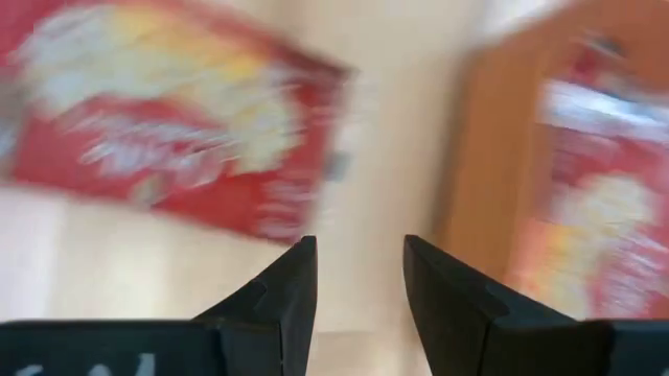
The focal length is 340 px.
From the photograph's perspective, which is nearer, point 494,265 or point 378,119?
point 494,265

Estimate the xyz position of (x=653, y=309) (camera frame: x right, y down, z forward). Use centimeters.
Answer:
(18.7, 7.0, 19.6)

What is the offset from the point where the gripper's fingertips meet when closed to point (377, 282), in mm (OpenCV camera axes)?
(20, 44, 120)

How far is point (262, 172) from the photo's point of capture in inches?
7.02

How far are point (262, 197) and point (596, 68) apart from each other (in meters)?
0.188

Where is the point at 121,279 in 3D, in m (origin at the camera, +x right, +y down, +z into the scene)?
(-0.105, 0.045, 0.167)

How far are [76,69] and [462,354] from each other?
6.95 inches

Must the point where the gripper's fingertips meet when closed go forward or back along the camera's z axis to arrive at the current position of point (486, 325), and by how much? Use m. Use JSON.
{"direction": "back", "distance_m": 0.049}

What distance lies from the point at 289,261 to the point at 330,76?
13.5 cm

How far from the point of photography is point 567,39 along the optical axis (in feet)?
0.508

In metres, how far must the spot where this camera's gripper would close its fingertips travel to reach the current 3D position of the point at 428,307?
0.030

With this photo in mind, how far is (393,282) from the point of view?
0.770 ft

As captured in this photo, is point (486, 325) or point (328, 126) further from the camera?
point (328, 126)

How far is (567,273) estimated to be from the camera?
182mm

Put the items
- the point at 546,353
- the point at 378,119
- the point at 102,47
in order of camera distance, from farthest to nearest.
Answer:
1. the point at 378,119
2. the point at 102,47
3. the point at 546,353

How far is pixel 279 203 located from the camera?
0.183 metres

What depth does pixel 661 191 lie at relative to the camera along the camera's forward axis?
0.174 m

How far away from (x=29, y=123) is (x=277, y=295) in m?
0.142

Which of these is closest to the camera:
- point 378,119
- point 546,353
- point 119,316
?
point 546,353

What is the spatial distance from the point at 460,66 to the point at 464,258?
13.5 centimetres

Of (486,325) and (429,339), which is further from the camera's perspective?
(429,339)

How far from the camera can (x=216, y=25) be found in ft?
0.543

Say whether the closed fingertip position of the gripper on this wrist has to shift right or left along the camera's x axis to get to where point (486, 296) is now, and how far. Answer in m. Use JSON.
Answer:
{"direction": "right", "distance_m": 0.020}

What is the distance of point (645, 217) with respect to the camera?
0.583 ft

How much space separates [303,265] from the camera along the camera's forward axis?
0.265ft

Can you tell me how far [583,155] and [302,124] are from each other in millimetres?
142

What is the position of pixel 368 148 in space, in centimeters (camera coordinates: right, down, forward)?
(2.3, -2.6, 21.7)
